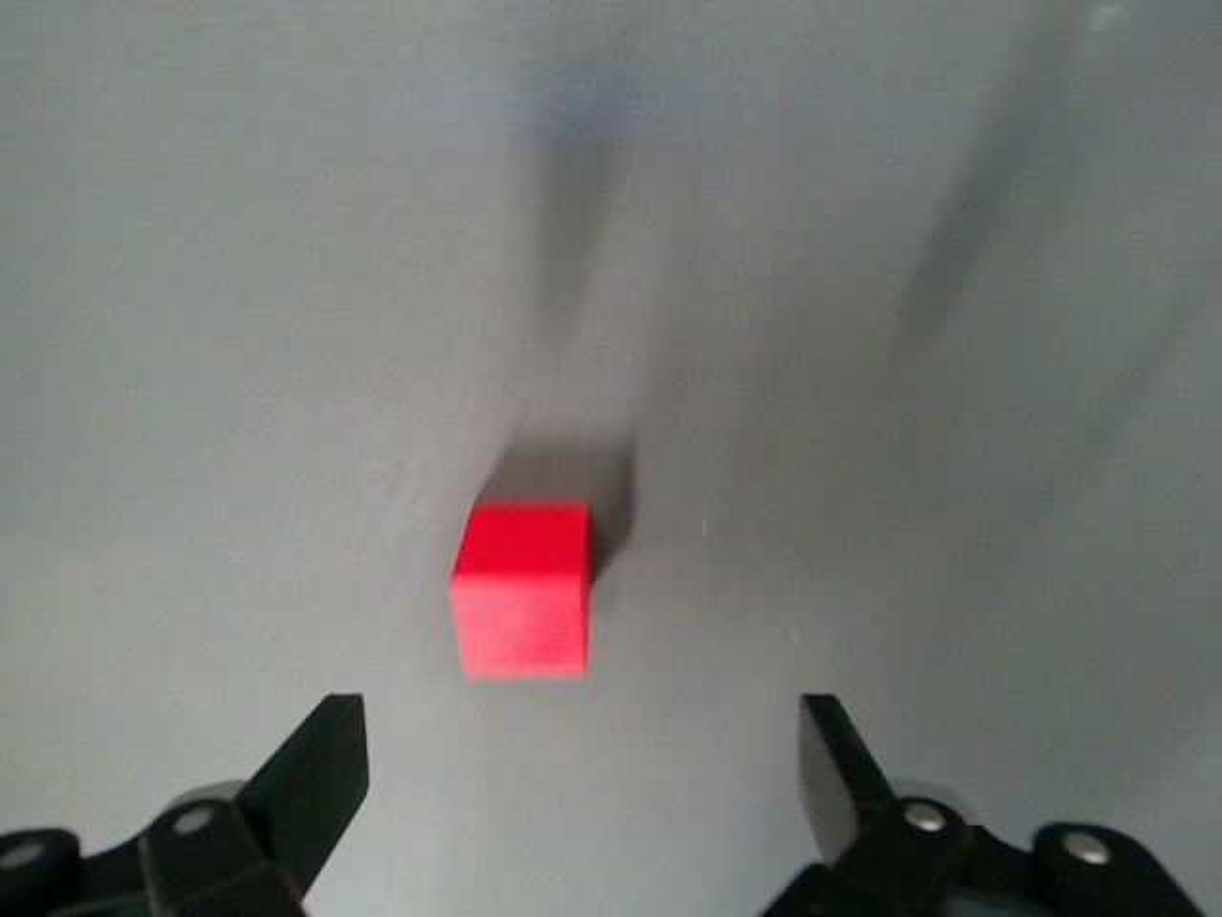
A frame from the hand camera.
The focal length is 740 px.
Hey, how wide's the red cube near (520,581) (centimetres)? Approximately 3.6 cm.
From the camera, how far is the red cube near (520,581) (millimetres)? The depth is 191 mm.
